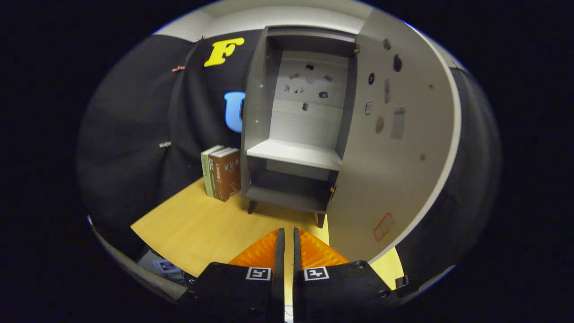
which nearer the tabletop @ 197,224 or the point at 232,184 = tabletop @ 197,224
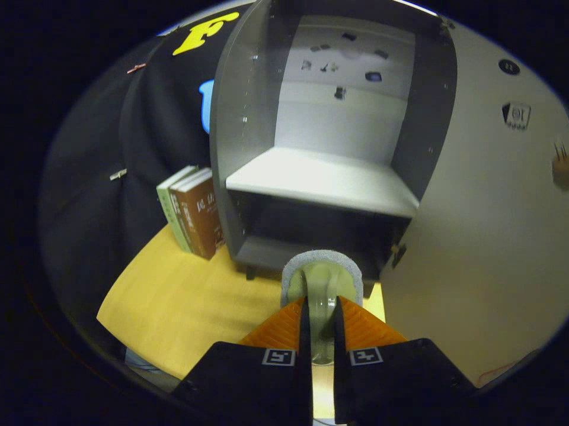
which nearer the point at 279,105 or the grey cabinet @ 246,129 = grey cabinet @ 246,129
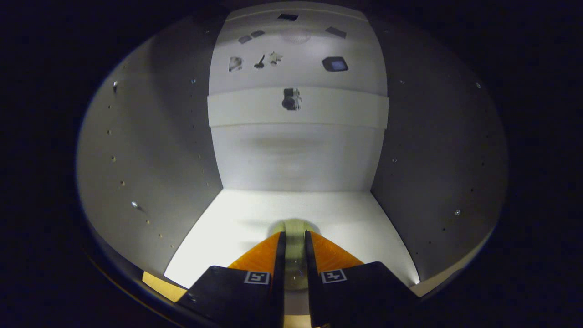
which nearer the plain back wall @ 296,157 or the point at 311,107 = point at 311,107
